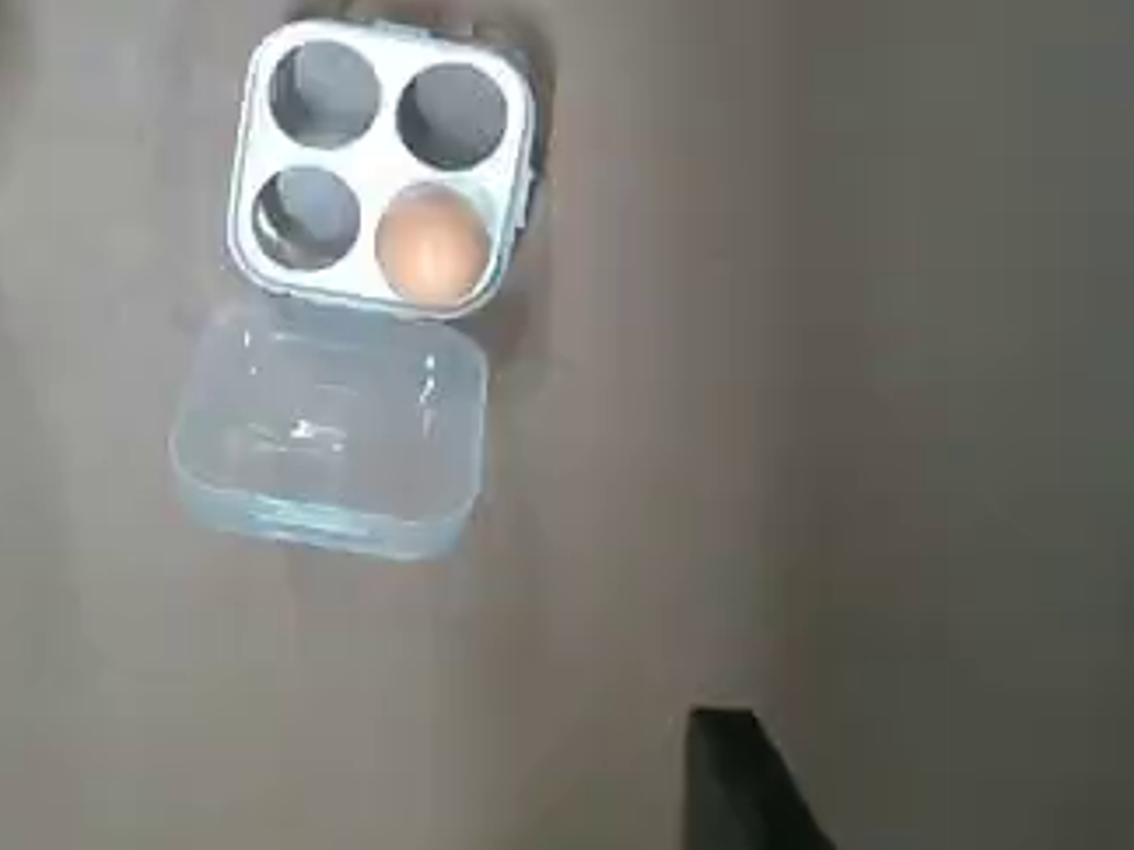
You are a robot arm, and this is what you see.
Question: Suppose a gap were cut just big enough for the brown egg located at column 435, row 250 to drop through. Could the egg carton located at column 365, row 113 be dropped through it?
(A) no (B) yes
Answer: (A) no

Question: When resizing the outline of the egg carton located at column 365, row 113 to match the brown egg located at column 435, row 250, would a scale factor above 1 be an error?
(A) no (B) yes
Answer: (B) yes

